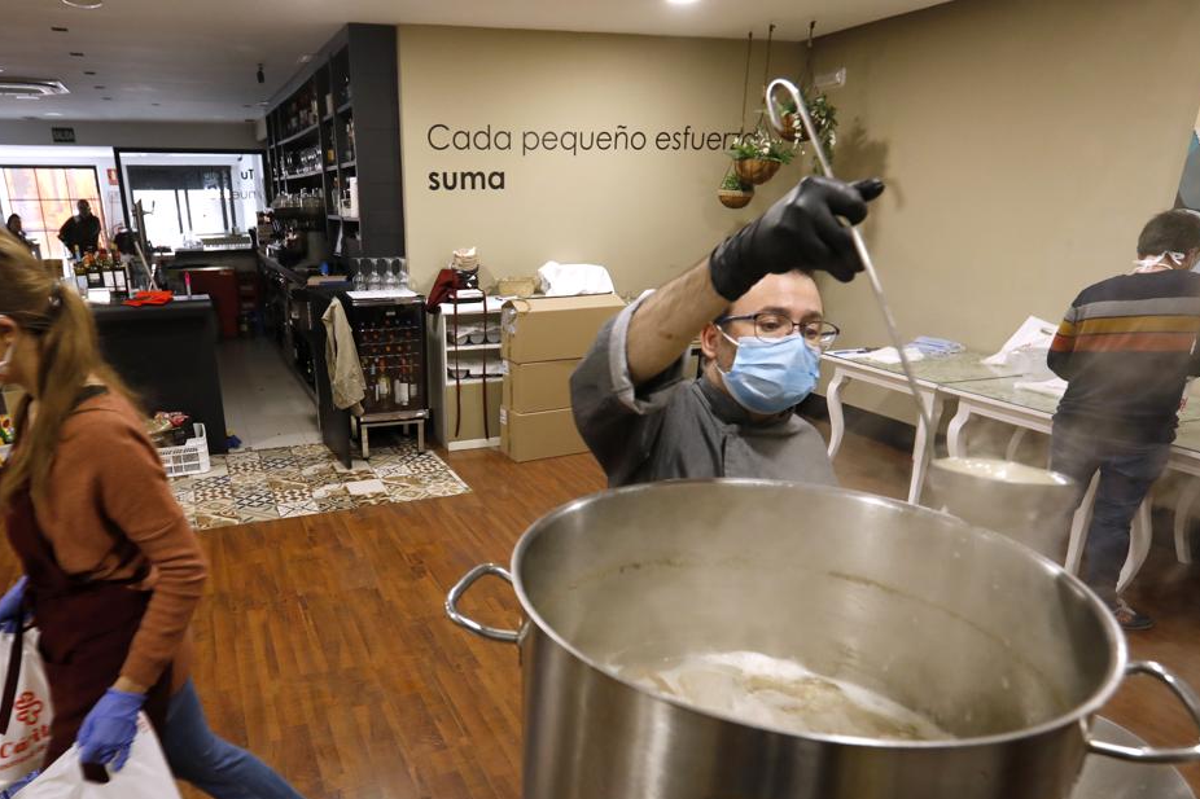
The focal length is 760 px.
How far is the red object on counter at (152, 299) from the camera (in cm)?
449.8
